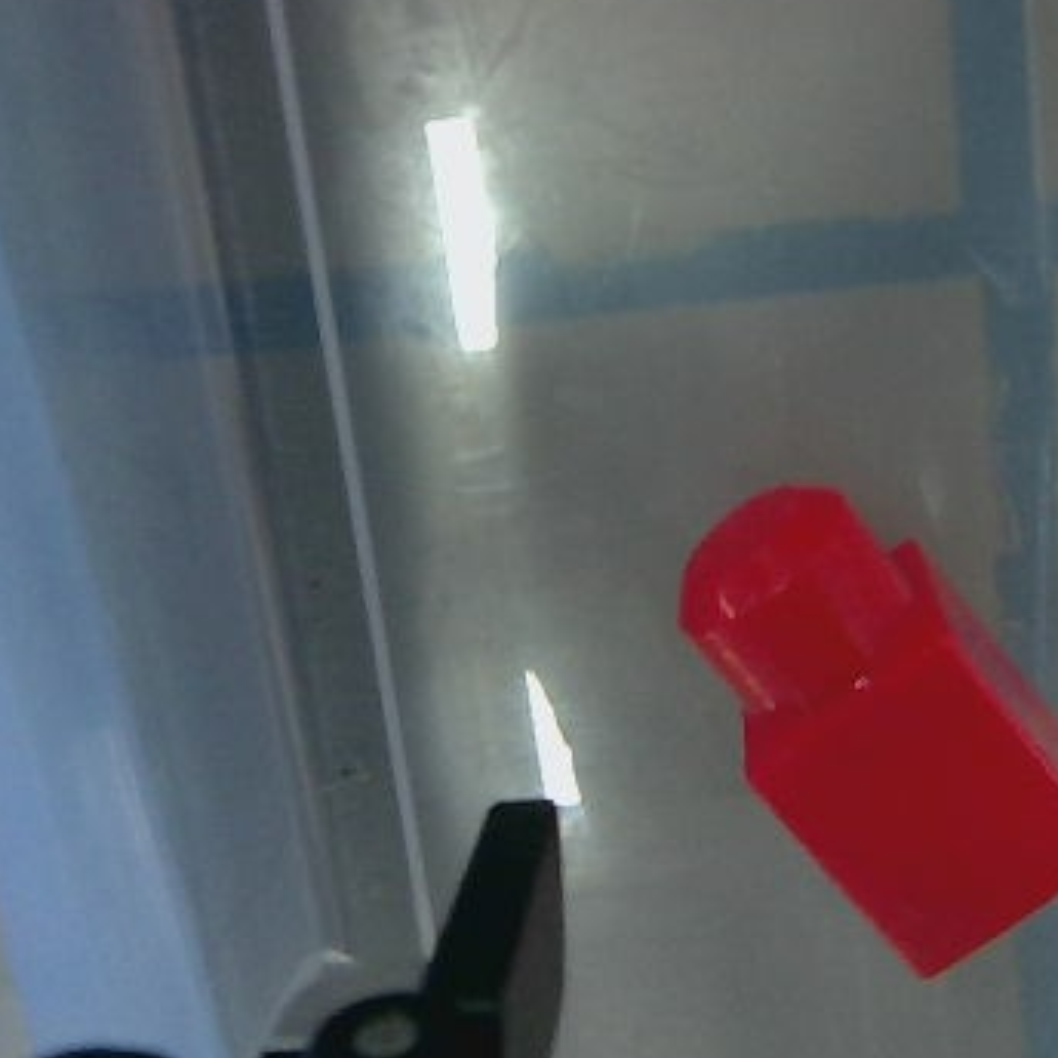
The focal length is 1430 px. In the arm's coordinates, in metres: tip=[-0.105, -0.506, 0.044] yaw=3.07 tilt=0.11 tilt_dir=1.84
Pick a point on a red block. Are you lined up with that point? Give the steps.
Red block: pixel (899, 736)
Spot straight below the gripper: (832, 798)
Offset right in the picture ≈ 0.008 m
Offset up in the picture ≈ 0.008 m
Picture right, in the arm's axes = (cos(yaw), sin(yaw)) = (cos(3.07), sin(3.07)) = (-0.997, 0.072)
Picture up, in the arm's axes = (-sin(yaw), cos(yaw)) = (-0.072, -0.997)
Move = offset right × picture right + offset up × picture up = 0.008 × (-0.997, 0.072) + 0.008 × (-0.072, -0.997) = (-0.009, -0.007) m
New position = tip + move = (-0.105, -0.506) + (-0.009, -0.007) = (-0.114, -0.513) m
Distance to move = √((-0.009)² + (-0.007)²) = 0.011 m
Lined up (within 0.02 m)? 0.011 < 0.02, so yes
